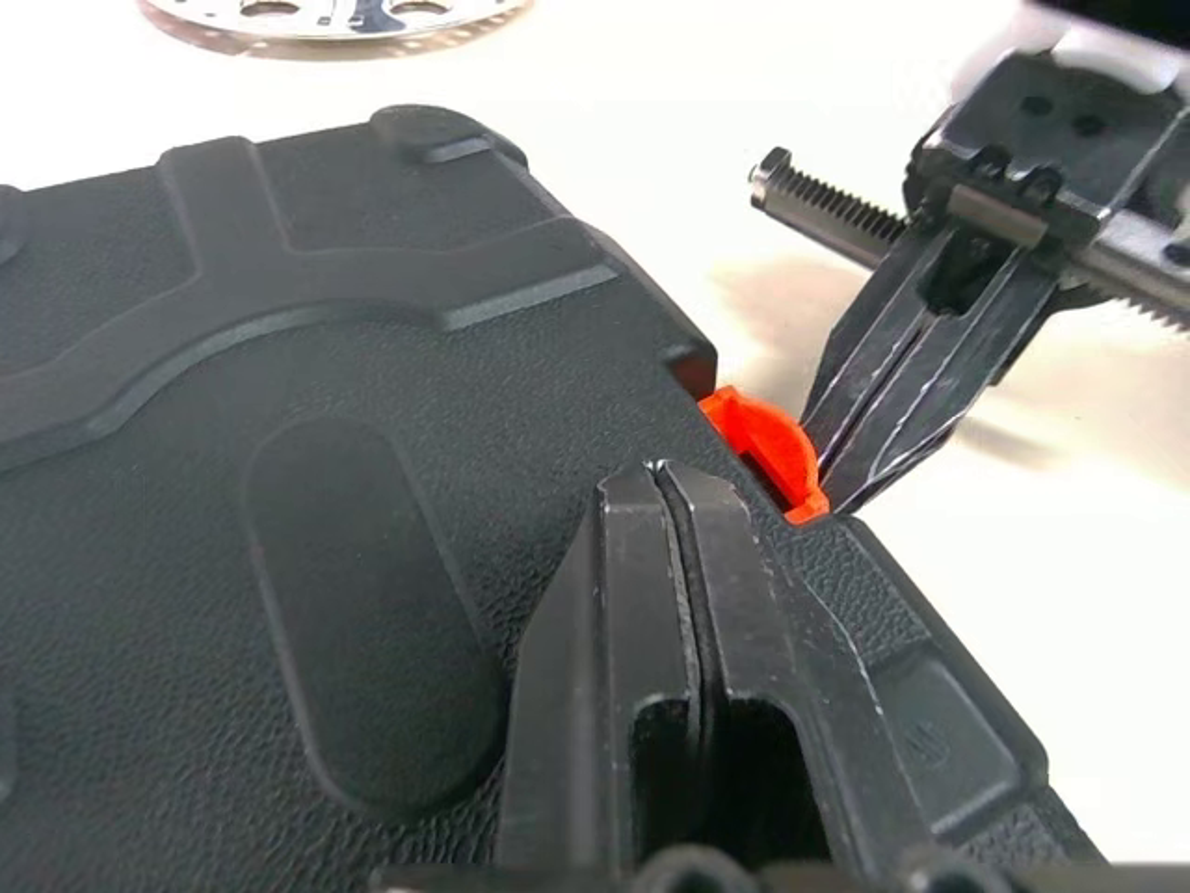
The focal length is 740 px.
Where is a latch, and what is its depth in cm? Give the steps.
Pixel: (759, 443)
Opposite edges: (725, 386), (826, 513)
Span in pixels = √((826 − 725)² + (513 − 386)²) = 162 px
True span ≈ 2.7 cm
Distance = focal length × true span ÷ span in pixels = 740 × 2.7 ÷ 162 = 12.3 cm
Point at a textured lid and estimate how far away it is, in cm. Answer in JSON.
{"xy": [335, 373], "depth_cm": 11.8}
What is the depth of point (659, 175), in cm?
24.4
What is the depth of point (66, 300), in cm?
12.7
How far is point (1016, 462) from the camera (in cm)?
17.9
